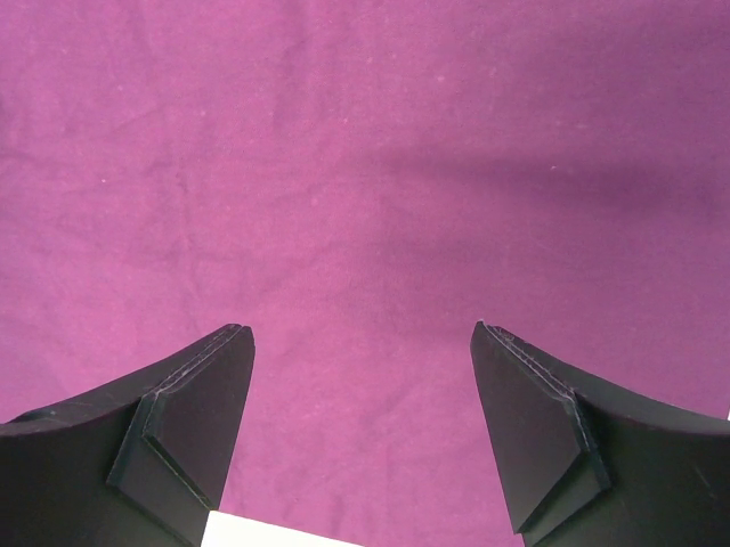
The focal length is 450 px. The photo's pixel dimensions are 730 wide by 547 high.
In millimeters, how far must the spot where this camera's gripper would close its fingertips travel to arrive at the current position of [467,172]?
107

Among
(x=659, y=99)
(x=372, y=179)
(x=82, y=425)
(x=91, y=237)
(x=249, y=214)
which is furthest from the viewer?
(x=91, y=237)

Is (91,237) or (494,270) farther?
(91,237)

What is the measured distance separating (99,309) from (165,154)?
0.446ft

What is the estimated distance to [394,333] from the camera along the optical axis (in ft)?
0.853

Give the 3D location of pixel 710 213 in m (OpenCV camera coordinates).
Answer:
(0.151, -0.025, 0.193)

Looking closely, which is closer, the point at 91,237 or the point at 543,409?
the point at 543,409

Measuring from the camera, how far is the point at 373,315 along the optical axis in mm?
259

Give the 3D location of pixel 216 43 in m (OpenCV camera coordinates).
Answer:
(-0.073, -0.114, 0.222)

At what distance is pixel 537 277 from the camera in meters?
0.225

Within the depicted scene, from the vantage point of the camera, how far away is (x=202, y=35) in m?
0.222

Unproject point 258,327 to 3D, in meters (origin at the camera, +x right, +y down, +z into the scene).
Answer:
(-0.066, 0.035, 0.285)

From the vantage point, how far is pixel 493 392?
12.8cm

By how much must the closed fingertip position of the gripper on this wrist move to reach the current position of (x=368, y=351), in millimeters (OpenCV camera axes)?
(7, 29, 120)

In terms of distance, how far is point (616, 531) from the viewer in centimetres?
6.9

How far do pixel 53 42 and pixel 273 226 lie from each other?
0.158m

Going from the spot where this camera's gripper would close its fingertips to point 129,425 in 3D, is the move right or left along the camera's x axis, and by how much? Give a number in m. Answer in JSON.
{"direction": "left", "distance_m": 0.036}

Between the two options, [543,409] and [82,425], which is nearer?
[82,425]

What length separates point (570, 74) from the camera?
0.187 meters

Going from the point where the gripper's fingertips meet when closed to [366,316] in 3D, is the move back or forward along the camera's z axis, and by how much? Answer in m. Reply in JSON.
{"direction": "forward", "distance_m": 0.111}

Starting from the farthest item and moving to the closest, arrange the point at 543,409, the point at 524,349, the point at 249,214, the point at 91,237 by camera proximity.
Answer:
the point at 91,237
the point at 249,214
the point at 524,349
the point at 543,409

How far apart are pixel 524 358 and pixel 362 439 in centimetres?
21.7

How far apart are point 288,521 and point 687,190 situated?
1.154 ft

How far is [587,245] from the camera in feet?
0.696

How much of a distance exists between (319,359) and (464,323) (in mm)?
94

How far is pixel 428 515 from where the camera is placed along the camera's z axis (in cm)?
31.3

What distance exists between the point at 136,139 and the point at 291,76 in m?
0.104
